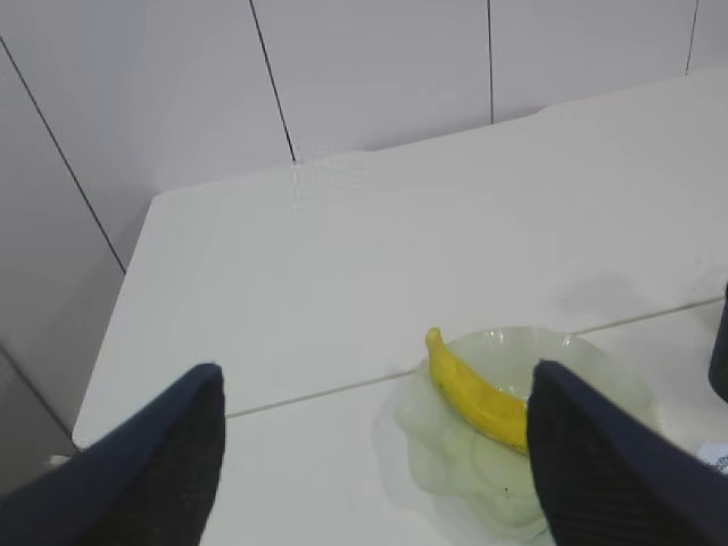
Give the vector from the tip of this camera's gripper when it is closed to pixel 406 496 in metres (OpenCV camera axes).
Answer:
(0.035, 0.184, 0.381)

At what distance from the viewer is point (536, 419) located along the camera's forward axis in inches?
4.50

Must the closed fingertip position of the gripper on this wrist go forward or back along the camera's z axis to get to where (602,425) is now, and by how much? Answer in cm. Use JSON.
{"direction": "back", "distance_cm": 3.1}

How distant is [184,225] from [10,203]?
1.222ft

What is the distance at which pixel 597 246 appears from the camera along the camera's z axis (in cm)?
74.4

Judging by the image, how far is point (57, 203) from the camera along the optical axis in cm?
109.5

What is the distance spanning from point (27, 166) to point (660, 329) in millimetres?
1066

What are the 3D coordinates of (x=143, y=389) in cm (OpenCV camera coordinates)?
(-26.3, 16.1, 67.1)

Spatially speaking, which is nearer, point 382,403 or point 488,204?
point 382,403

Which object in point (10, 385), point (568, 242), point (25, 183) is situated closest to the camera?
point (568, 242)

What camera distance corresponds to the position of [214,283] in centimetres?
82.7

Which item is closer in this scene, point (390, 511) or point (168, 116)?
point (390, 511)

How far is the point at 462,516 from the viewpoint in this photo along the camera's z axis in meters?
0.478

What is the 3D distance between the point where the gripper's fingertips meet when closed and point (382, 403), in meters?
0.487

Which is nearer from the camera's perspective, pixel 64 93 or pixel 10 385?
pixel 64 93

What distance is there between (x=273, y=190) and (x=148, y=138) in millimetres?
252

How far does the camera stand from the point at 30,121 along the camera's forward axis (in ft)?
3.278

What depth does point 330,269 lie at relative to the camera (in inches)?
31.74

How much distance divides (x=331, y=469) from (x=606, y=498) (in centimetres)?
48.7

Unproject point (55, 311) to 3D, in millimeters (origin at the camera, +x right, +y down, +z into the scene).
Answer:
(-677, 124, 1233)

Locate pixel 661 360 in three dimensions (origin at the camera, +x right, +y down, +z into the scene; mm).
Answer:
(302, 108, 575)

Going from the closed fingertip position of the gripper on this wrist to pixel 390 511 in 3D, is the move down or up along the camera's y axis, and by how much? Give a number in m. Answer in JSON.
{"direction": "down", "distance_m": 0.193}

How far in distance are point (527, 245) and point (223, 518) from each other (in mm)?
505

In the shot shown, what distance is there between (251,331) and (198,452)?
632 millimetres

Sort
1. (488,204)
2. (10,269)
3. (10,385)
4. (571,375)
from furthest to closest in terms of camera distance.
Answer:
1. (10,385)
2. (10,269)
3. (488,204)
4. (571,375)

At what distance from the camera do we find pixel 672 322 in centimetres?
61.3

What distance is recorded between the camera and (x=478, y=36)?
1.013 metres
